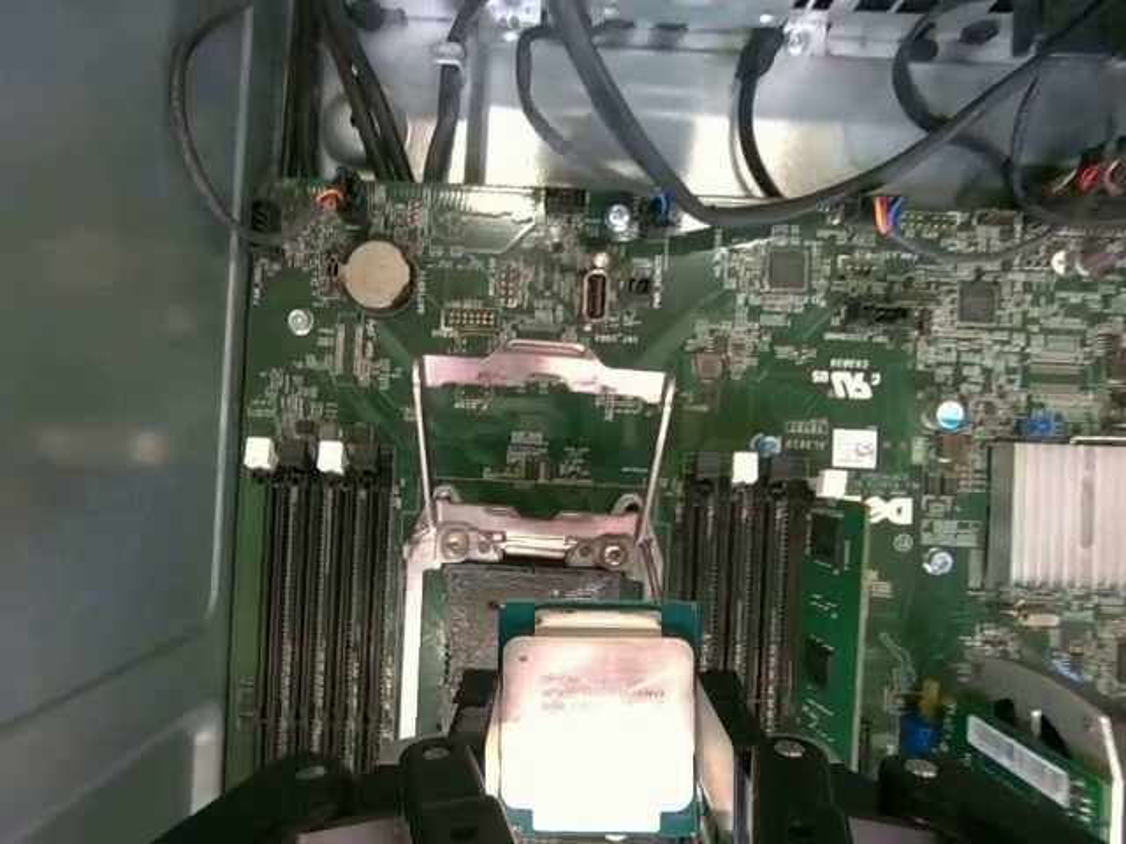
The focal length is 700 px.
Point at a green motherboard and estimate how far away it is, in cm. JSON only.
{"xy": [806, 347], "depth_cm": 21.0}
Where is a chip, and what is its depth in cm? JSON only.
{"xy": [975, 298], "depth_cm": 20.9}
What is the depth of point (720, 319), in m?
0.210
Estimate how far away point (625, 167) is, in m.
0.226
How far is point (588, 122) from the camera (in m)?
0.226
